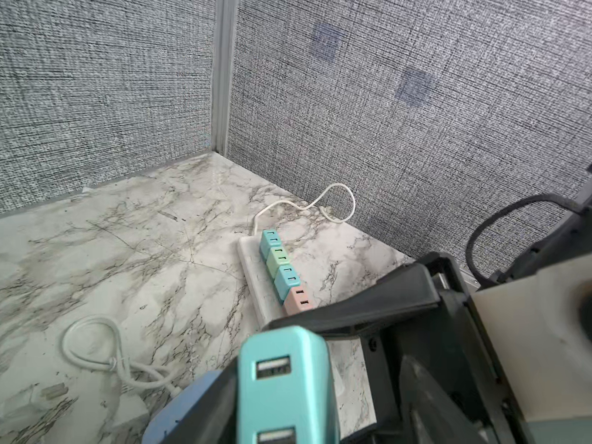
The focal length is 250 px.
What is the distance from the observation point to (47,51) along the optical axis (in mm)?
431

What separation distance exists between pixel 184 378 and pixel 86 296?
17.4 centimetres

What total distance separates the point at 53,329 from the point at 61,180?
1.008 feet

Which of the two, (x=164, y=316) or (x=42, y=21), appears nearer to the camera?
(x=164, y=316)

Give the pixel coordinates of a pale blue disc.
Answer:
(171, 417)

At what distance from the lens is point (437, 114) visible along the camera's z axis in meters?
0.533

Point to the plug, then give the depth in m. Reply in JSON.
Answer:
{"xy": [282, 384], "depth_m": 0.077}

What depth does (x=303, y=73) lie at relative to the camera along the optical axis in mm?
630

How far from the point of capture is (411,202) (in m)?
0.632

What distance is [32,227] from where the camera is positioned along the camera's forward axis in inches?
16.65

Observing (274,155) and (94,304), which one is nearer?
(94,304)

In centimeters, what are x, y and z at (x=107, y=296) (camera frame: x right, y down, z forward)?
(-25.7, 9.6, 36.8)

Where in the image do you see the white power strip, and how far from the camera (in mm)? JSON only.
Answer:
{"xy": [251, 268], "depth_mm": 437}

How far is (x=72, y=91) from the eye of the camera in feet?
1.563

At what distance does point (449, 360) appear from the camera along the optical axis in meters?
0.101

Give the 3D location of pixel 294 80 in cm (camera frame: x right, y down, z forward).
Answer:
(-0.1, -34.0, 64.7)

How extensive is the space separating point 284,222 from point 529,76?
0.566m

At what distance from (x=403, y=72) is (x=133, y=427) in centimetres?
70.3

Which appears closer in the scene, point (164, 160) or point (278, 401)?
point (278, 401)

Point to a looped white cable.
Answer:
[87, 346]

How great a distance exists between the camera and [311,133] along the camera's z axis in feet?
2.235
